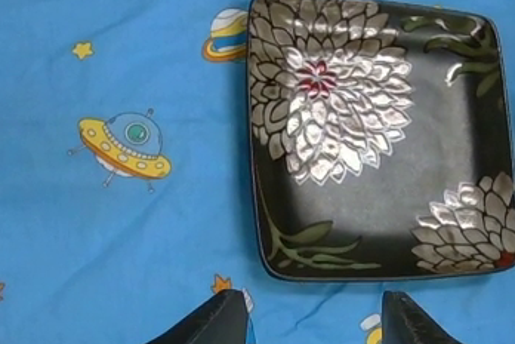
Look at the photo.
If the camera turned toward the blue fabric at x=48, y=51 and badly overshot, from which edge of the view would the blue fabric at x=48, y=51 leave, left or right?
right
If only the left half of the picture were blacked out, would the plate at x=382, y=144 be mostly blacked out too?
no
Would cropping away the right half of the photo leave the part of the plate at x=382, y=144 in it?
no
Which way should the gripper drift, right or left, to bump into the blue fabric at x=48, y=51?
left
